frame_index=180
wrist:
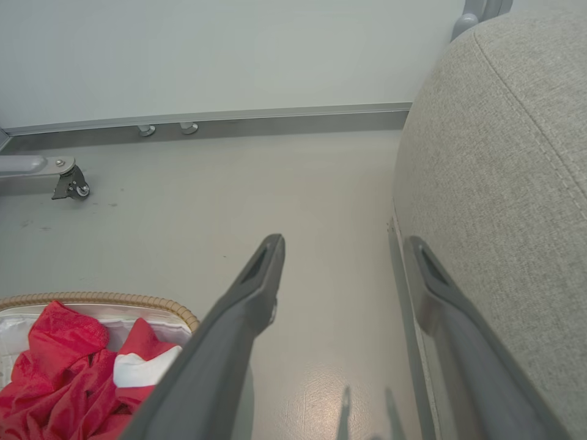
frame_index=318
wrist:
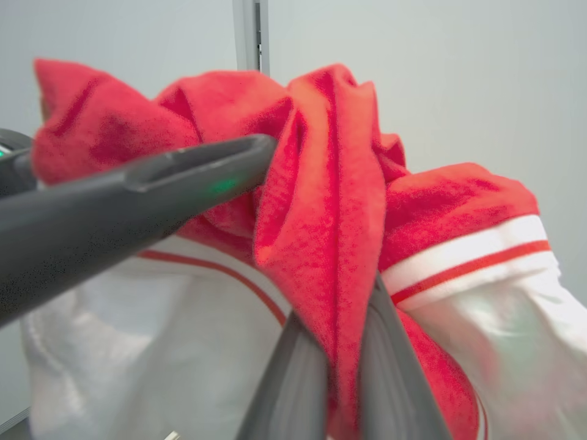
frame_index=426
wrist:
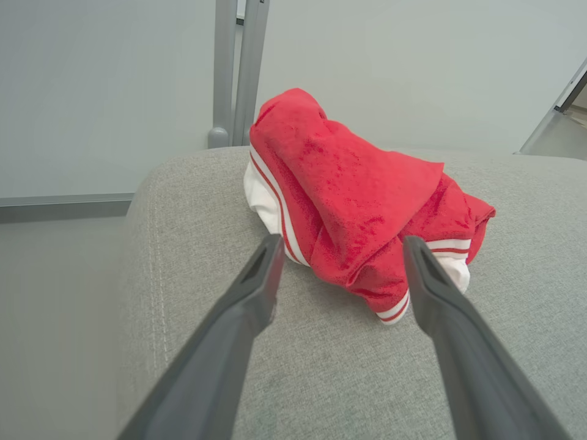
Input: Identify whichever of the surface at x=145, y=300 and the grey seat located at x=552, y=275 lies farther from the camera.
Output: the grey seat located at x=552, y=275
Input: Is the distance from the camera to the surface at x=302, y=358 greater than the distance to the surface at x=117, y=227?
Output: no
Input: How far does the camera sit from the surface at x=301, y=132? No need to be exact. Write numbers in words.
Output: twenty centimetres
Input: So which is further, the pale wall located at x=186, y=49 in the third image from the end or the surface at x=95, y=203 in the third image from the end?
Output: the surface at x=95, y=203 in the third image from the end
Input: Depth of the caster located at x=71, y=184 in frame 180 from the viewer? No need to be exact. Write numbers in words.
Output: sixty centimetres
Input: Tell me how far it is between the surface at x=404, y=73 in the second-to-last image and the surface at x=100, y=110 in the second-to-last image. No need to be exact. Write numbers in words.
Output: fifty-eight centimetres
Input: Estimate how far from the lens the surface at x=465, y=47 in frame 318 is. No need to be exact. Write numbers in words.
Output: forty-six centimetres
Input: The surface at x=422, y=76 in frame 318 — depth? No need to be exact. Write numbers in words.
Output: fifty-two centimetres
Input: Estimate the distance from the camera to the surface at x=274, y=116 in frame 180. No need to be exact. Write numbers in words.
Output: sixty-two centimetres
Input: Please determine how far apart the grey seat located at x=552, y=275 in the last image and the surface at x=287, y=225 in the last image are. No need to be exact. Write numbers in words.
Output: twenty-nine centimetres
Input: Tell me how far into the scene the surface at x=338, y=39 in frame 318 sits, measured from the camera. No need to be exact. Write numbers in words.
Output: fifty-nine centimetres
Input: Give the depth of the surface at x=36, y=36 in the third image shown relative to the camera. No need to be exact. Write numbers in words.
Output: forty-five centimetres
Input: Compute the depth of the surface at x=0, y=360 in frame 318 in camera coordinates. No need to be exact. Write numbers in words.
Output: fifty-one centimetres
